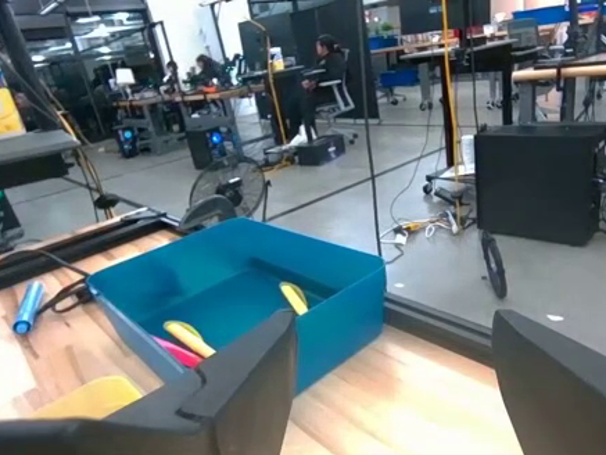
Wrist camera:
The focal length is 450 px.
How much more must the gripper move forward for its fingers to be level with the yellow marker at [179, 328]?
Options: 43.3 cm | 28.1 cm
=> 28.1 cm
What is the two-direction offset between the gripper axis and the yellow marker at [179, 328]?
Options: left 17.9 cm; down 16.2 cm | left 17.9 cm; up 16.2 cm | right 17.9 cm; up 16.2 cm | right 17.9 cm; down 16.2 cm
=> left 17.9 cm; down 16.2 cm
